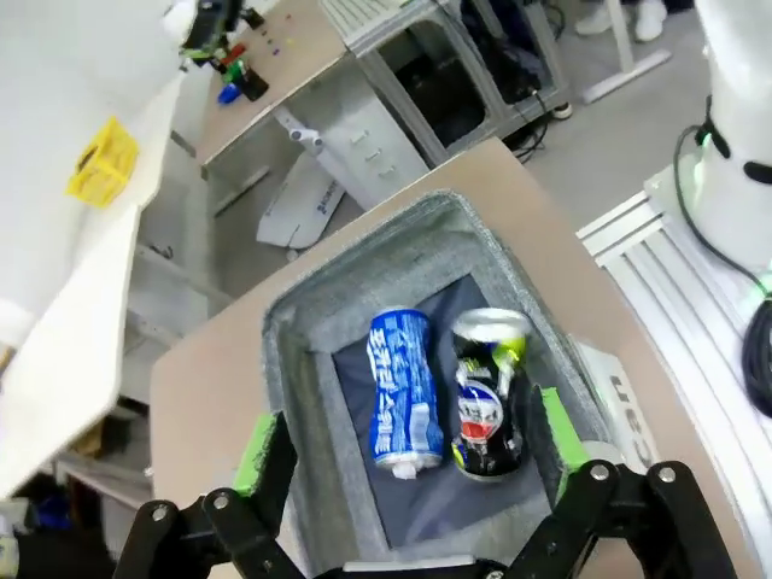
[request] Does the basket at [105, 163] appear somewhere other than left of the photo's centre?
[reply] No
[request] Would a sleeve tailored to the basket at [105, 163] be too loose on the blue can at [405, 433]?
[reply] Yes
